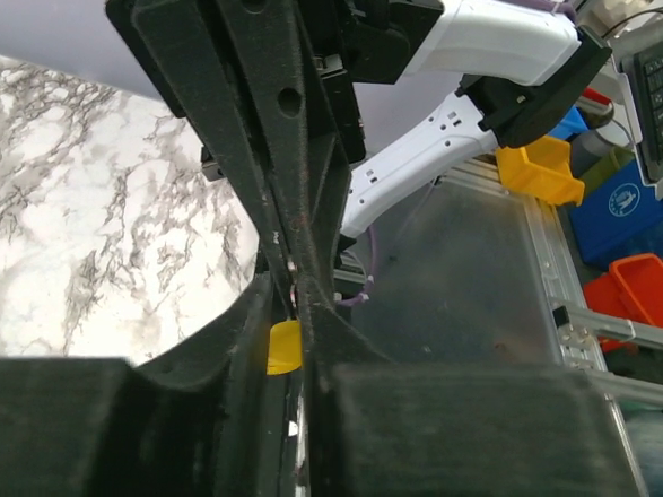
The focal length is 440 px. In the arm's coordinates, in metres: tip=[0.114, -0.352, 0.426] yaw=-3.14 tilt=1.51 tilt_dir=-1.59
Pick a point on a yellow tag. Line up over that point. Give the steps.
Yellow tag: pixel (285, 336)
Going straight down, the gripper lands at: (175, 466)
Gap right in the image ≈ 0.007 m
Gap up in the image ≈ -0.009 m (measured in the arm's xy plane; from this camera angle, the point appears above the landing spot)
Image right, in the arm's axes = (cos(yaw), sin(yaw)) = (cos(-3.14), sin(-3.14)) = (-1.000, -0.002)
Image up, in the arm's axes = (-sin(yaw), cos(yaw)) = (0.002, -1.000)
Move = gap right × image right + gap up × image up = 0.007 × (-1.000, -0.002) + (-0.009) × (0.002, -1.000) = (-0.007, 0.009) m
Target = tip + move = (0.114, -0.352) + (-0.007, 0.009) = (0.107, -0.343) m
Distance to move = √((-0.007)² + 0.009²) = 0.011 m
Lined up already (within 0.02 m)? 0.011 < 0.02, so yes
